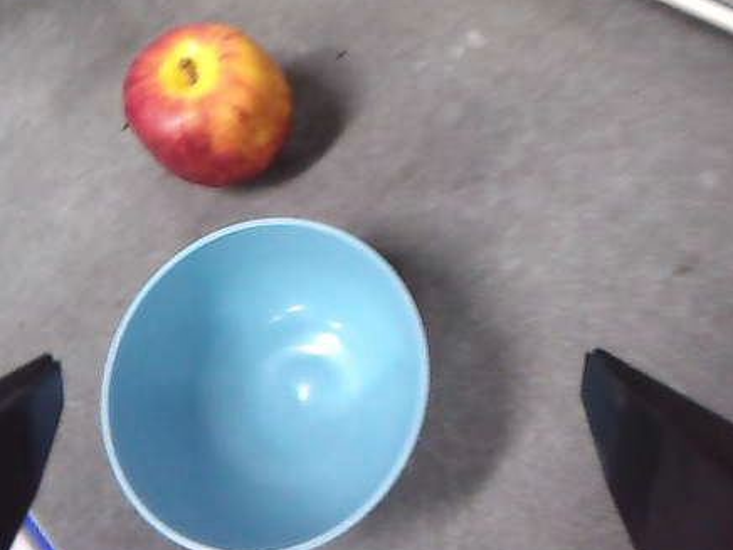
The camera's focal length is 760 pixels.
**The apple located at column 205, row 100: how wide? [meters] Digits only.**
0.08

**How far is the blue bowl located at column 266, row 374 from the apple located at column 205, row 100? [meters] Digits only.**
0.12

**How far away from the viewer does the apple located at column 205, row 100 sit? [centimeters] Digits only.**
33

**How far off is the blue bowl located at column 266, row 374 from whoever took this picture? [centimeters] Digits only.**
32

